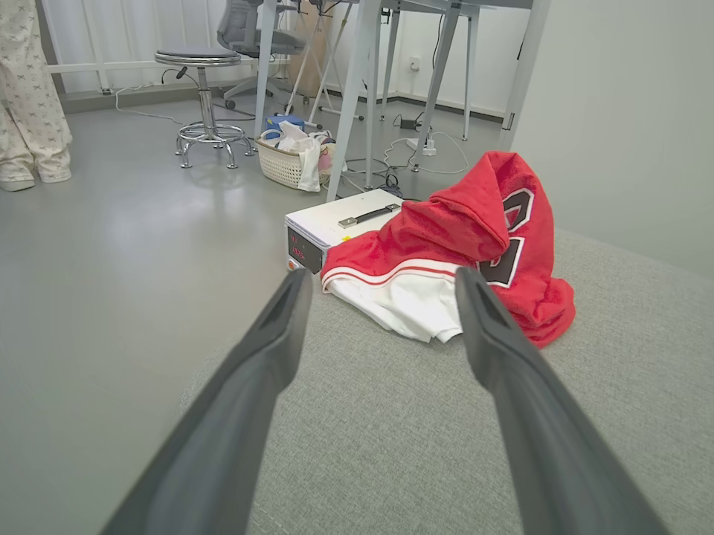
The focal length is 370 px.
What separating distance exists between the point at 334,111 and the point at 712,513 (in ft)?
9.159

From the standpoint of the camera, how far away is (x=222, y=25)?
221.3cm

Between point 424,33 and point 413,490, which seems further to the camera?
point 424,33

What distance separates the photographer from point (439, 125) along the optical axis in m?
2.505

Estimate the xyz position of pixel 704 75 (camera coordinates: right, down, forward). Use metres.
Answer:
(0.521, -0.288, 0.493)

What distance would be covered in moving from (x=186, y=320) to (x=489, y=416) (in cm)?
80.2

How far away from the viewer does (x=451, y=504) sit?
8.29 inches

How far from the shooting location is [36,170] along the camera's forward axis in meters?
1.343

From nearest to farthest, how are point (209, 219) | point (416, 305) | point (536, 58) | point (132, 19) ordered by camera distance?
1. point (416, 305)
2. point (536, 58)
3. point (209, 219)
4. point (132, 19)

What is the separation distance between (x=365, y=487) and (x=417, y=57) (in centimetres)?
313.6

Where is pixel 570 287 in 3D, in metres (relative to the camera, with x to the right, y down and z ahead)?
(0.190, 0.018, 0.316)

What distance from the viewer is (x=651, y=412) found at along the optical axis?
24.7 cm

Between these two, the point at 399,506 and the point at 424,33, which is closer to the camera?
the point at 399,506

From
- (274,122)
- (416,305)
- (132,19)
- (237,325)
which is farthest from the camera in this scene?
(132,19)

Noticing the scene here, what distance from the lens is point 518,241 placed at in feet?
0.951

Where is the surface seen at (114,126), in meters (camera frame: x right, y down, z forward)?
(-1.473, -0.860, 2.182)

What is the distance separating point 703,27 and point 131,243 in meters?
1.405

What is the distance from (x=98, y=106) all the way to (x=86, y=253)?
1845 mm

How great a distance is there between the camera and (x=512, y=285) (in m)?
0.287

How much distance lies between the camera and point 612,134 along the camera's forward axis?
1.984ft

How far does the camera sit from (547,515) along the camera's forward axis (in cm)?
5.3

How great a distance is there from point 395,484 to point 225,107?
2.683m

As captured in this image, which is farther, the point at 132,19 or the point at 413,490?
the point at 132,19
